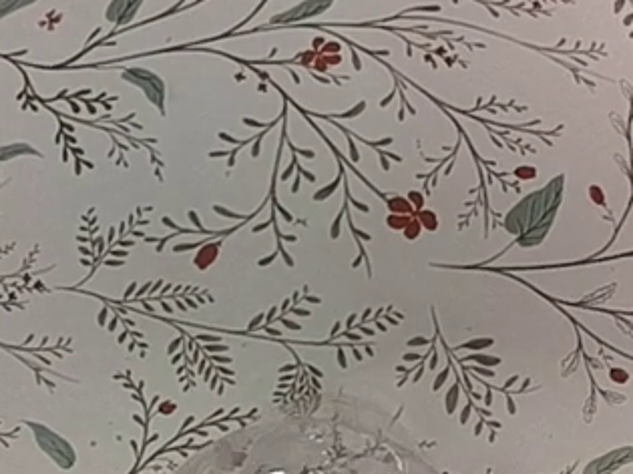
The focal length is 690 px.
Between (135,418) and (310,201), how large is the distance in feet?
0.353

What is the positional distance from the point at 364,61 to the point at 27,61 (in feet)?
0.489

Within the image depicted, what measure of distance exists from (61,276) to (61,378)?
4.1 cm

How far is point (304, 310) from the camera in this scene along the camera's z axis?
10.09 inches

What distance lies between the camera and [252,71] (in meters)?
0.275

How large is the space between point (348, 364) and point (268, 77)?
0.119 meters

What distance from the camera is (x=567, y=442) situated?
0.793 ft

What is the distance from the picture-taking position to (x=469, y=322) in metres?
0.252

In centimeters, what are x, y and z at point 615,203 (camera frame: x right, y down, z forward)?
(12.0, -1.4, 25.8)

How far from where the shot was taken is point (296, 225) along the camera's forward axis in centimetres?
26.2

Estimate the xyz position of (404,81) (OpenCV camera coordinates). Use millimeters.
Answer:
(36, -63, 271)

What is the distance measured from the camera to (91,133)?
0.899 ft

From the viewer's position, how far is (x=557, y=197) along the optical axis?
0.851 ft

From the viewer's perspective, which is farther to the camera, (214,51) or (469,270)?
(214,51)

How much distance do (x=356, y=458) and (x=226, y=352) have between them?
0.063 meters

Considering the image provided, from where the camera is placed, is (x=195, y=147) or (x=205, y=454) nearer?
(x=205, y=454)

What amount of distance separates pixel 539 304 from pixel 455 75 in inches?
3.82

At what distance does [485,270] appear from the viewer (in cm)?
25.5

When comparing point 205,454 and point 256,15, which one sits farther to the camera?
point 256,15

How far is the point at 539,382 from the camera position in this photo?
9.71 inches

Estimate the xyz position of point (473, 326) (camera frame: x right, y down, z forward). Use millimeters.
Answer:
(59, 33, 252)
